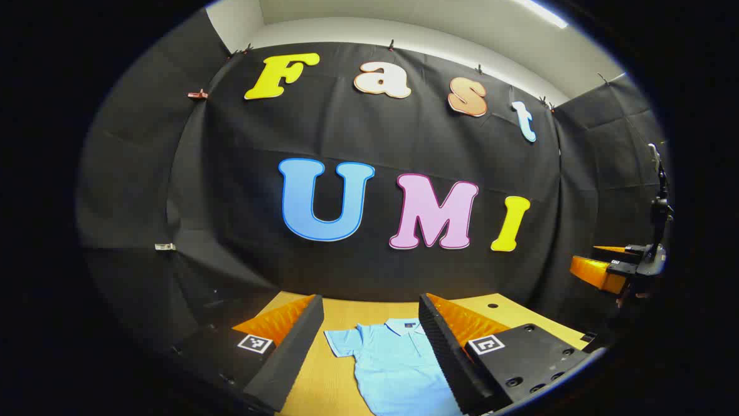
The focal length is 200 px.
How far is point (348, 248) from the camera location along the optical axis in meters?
0.734

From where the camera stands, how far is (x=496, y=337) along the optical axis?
0.193 ft

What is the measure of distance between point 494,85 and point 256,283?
62.32 inches

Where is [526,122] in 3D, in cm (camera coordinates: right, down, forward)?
(82.7, -52.1, 73.2)

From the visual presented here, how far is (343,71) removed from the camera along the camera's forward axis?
0.658 meters

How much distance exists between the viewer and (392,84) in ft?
2.287

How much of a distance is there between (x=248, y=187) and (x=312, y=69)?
0.603 meters

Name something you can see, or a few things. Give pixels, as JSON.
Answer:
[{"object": "wooden bench", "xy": [324, 378]}]

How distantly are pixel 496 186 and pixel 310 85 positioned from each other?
36.04 inches

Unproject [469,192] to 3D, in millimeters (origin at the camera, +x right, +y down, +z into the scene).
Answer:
(402, -69, 746)

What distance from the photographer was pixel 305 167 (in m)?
0.665

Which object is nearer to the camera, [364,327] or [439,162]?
[364,327]

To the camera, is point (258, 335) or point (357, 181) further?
point (357, 181)

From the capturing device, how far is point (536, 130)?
0.737m

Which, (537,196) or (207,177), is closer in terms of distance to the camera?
(207,177)

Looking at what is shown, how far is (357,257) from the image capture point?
74.6 cm

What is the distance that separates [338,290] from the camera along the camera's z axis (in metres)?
0.791

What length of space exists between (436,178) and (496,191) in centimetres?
30.1
